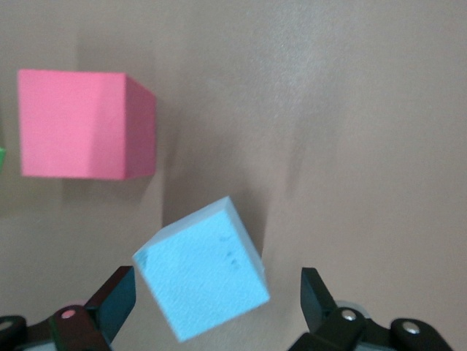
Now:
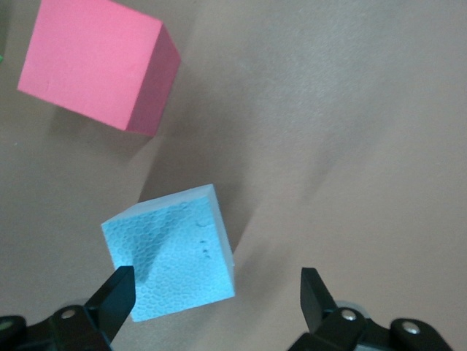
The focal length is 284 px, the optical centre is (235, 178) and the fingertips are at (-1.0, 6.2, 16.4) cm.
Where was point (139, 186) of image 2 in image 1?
[157, 222]
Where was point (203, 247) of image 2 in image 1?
[231, 259]
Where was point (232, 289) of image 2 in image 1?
[266, 293]
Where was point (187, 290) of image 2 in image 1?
[223, 303]
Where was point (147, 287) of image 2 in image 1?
[186, 306]
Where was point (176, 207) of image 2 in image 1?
[198, 226]
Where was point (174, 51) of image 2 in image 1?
[146, 92]
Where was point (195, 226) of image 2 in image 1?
[219, 241]
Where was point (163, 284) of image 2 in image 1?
[200, 301]
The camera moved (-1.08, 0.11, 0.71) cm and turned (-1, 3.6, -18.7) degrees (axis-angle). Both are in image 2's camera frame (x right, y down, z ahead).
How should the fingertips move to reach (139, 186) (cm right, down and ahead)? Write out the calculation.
In image 1: (157, 222)
Lens distortion: small, but the point shifts too little to triangulate reliably
Depth by eye ≈ 21.2 cm
Right of the camera = (x − centre x) × depth ÷ focal length = (139 − 235) × 21.2 ÷ 284 = -7.2 cm
Down from the camera = (y − centre y) × depth ÷ focal length = (186 − 178) × 21.2 ÷ 284 = 0.6 cm
Offset = (right, down, depth) − fingertips = (-7.2, 0.6, 21.2) − (-1.0, 6.2, 16.4) = (-6.2, -5.6, 4.8) cm
Between the fingers? no
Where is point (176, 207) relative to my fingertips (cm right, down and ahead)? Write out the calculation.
In image 1: (198, 226)
Lens distortion: small
With the camera's turn undone = (198, 226) rotated by (1, -3.6, 18.7) degrees = (167, 204)
Disparity in x = 167 − 176 = -9 px, too small to triangulate
Depth by eye ≈ 15.0 cm
Right of the camera = (x − centre x) × depth ÷ focal length = (176 − 235) × 15.0 ÷ 284 = -3.1 cm
Down from the camera = (y − centre y) × depth ÷ focal length = (207 − 178) × 15.0 ÷ 284 = 1.5 cm
Offset = (right, down, depth) − fingertips = (-3.1, 1.5, 15.0) − (-1.0, 6.2, 16.4) = (-2.1, -4.7, -1.4) cm
Between the fingers? no
